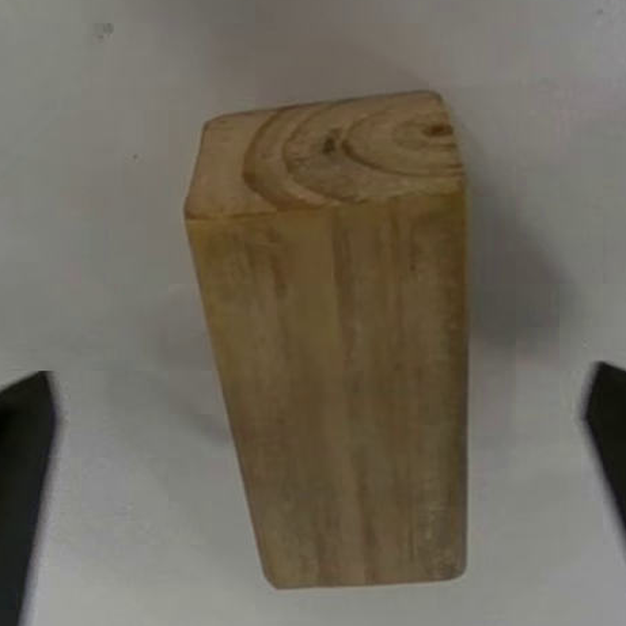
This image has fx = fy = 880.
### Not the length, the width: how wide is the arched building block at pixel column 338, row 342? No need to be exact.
Around 3 cm, I'd say.

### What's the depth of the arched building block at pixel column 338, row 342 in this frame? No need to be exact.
10 cm from the camera.

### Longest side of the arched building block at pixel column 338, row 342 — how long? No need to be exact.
6 cm end to end.

